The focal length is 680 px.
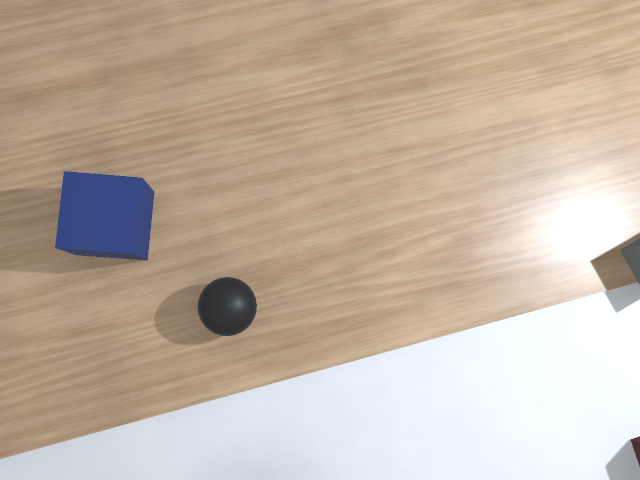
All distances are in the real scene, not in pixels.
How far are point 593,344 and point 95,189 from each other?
0.368 metres

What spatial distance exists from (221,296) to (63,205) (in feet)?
0.377

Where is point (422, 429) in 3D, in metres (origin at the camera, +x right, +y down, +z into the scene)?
(0.073, 0.135, 0.485)

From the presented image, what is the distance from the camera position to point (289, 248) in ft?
1.605

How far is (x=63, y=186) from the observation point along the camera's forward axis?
43.2 centimetres

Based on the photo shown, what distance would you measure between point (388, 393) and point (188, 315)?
0.499 ft

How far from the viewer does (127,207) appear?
0.434m

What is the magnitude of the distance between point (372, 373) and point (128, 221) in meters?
0.199

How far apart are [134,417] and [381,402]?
17.2 centimetres

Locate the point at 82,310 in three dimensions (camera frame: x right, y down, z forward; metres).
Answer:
(-0.164, 0.049, 0.472)

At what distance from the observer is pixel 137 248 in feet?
1.439

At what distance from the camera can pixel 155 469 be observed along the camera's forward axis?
46.6cm

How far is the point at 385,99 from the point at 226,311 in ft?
0.649

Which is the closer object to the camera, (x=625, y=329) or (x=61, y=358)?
(x=61, y=358)

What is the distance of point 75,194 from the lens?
0.432 m

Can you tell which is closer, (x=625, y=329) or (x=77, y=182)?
(x=77, y=182)

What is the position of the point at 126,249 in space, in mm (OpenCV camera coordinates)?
(-122, 6, 431)

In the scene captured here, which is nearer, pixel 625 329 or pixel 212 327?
pixel 212 327

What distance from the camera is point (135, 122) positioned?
1.608ft

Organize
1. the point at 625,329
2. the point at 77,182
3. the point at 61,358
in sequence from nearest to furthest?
the point at 77,182
the point at 61,358
the point at 625,329

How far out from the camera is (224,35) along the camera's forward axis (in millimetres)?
503

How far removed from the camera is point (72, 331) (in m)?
0.470

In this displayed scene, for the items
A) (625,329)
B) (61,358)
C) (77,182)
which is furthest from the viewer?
(625,329)
